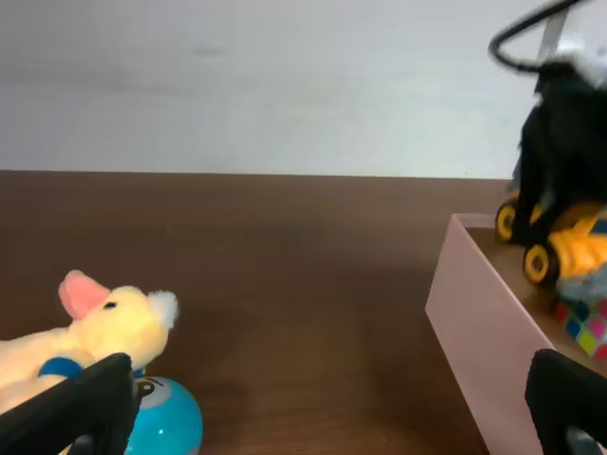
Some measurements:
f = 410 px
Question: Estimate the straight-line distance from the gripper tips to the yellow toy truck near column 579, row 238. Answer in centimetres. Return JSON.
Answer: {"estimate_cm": 25.0}

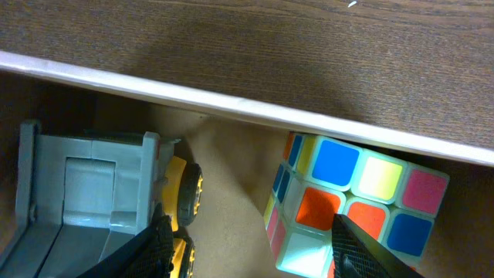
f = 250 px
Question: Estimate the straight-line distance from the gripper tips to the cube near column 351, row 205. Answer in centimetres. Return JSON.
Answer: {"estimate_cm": 4.8}

